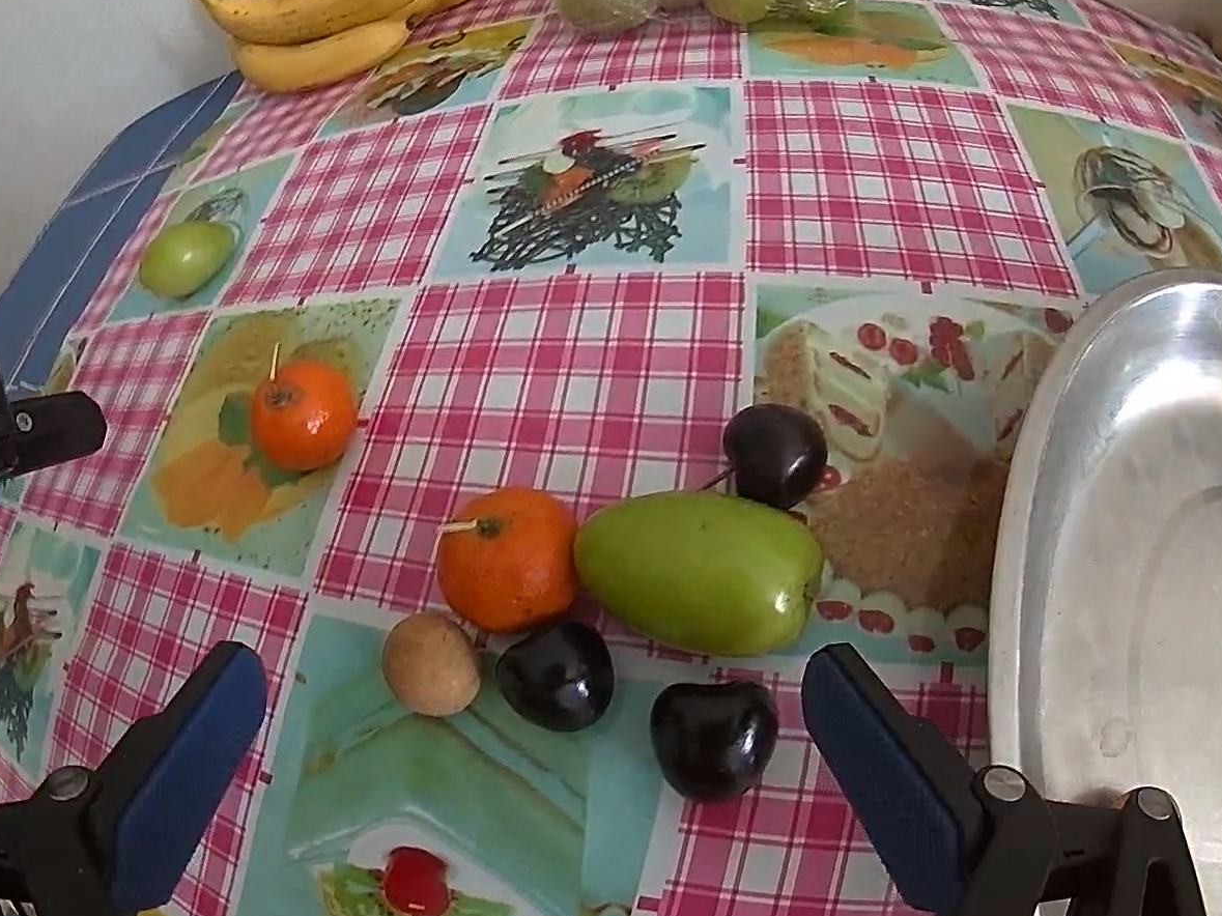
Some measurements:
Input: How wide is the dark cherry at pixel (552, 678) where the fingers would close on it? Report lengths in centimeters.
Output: 2.6 cm
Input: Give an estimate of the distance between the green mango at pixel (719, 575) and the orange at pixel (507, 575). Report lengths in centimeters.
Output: 4.7 cm
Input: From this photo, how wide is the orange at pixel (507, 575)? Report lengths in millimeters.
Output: 32 mm
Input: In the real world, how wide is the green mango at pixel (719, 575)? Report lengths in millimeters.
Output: 34 mm
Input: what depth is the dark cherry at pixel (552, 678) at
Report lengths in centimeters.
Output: 13.7 cm
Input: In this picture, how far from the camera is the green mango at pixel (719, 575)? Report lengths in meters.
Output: 0.124 m
